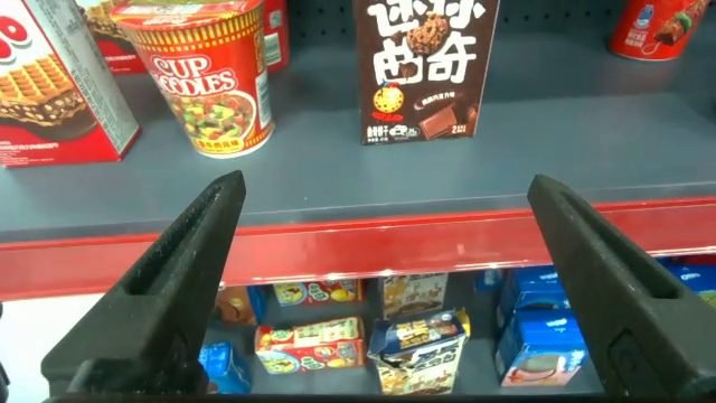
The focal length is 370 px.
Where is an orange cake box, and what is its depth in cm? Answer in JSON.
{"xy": [324, 345], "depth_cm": 51.0}
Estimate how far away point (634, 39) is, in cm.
38.1
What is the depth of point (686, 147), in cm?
28.0
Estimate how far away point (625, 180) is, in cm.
25.3
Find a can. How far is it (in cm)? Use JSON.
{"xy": [197, 39], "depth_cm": 21.8}
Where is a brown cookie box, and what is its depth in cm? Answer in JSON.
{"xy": [423, 39], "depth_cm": 23.7}
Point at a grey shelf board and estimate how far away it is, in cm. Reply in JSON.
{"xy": [597, 119], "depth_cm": 31.2}
